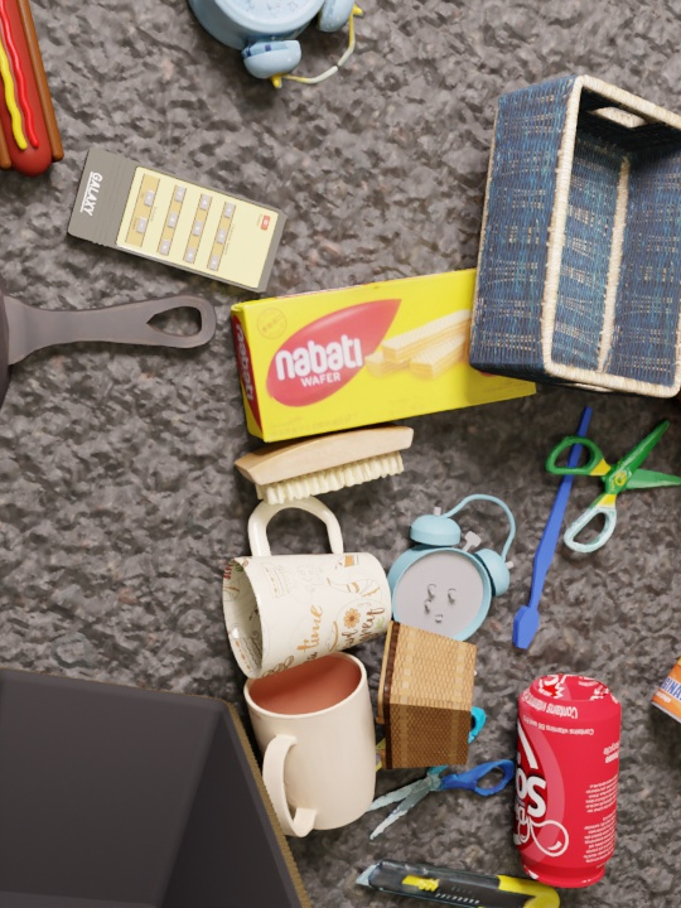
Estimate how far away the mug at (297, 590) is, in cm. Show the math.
Opposite edges: (262, 503), (262, 677)
Real size across the line of sight: about 11.9 cm
Apparent size = 677 - 503 = 174 px
Focal length: about 1160 px
Distance from the camera = focal length * real size / apparent size = 1160 * 11.9 / 174 = 79.3 cm
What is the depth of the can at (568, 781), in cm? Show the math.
Opposite edges: (570, 674), (563, 887)
Real size across the line of sight: about 16.0 cm
Apparent size = sqrt((570 - 563)^2 + (887 - 674)^2) = 213 px
Distance from the camera = focal length * real size / apparent size = 1160 * 16.0 / 213 = 87.1 cm
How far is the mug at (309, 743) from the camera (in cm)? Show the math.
Opposite edges: (301, 663), (339, 827)
Real size across the line of sight: about 11.5 cm
Apparent size = sqrt((339 - 301)^2 + (827 - 663)^2) = 168 px
Distance from the camera = focal length * real size / apparent size = 1160 * 11.5 / 168 = 79.4 cm
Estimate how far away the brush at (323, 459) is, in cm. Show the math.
Opposite edges: (238, 472), (413, 430)
Real size across the line of sight: about 12.2 cm
Apparent size = sqrt((413 - 238)^2 + (472 - 430)^2) = 180 px
Distance from the camera = focal length * real size / apparent size = 1160 * 12.2 / 180 = 78.6 cm
